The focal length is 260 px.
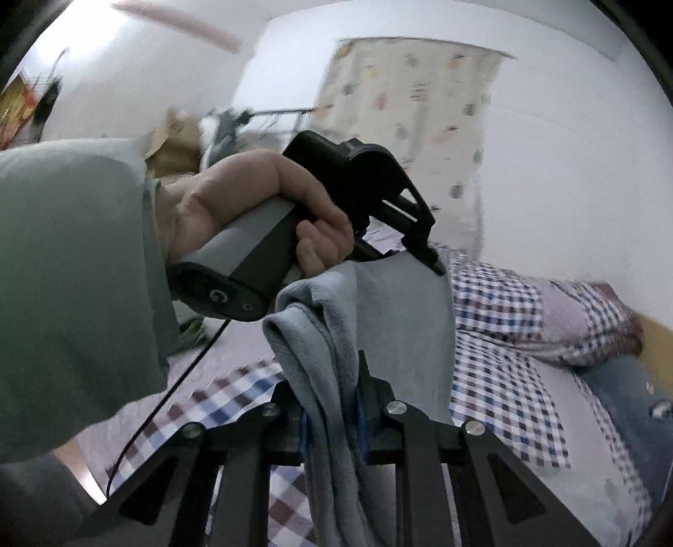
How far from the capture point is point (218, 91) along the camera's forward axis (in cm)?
164.9

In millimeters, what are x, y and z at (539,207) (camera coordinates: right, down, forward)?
(1125, -455, 1013)

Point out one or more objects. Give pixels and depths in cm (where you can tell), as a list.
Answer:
- pale grey-blue knitted garment (404,320)
- grey-green sleeve (72,274)
- fruit-print curtain (404,105): 126.0 cm

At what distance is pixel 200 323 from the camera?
1.435ft

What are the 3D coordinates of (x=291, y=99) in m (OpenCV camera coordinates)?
(-0.313, -1.477, 1.572)

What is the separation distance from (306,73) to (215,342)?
2.09 m

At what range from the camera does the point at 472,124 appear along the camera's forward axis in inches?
43.60

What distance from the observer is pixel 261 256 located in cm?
13.8

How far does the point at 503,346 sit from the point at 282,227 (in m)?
0.96

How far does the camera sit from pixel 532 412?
17.67 inches

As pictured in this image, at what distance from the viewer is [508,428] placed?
391mm

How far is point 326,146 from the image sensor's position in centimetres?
18.3

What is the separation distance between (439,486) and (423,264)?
242 millimetres

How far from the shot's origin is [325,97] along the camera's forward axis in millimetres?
1458

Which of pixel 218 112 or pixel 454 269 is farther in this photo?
pixel 218 112

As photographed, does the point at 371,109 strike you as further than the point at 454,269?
Yes

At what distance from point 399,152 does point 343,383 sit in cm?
155.9
